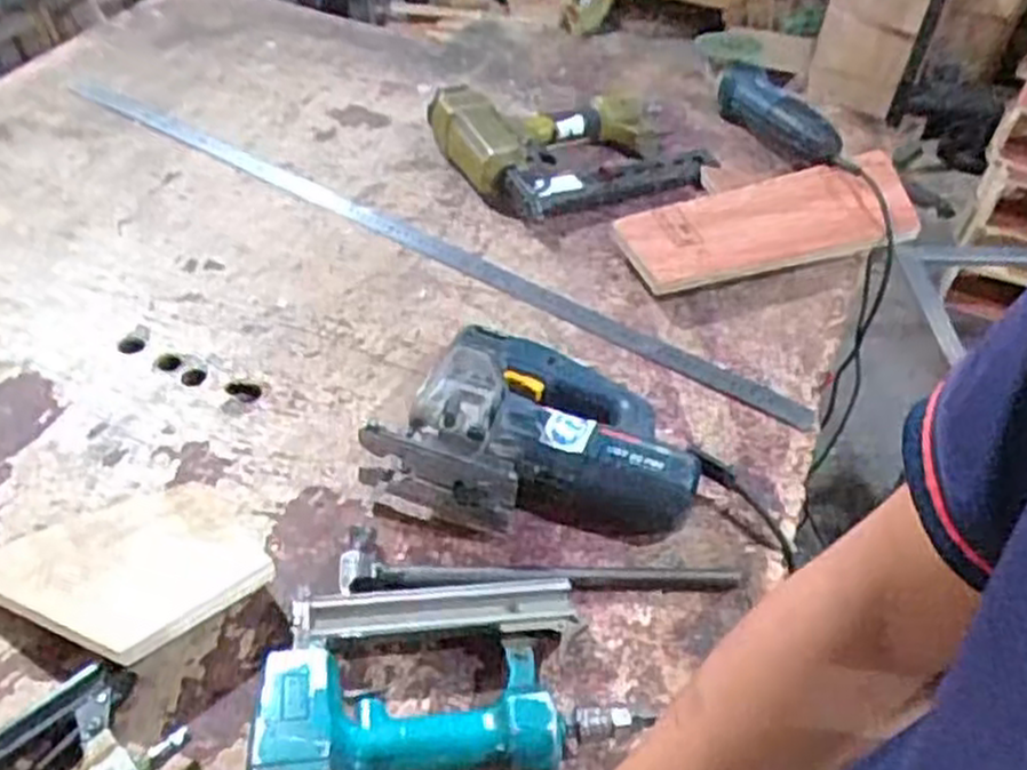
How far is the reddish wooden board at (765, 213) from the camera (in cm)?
99.8
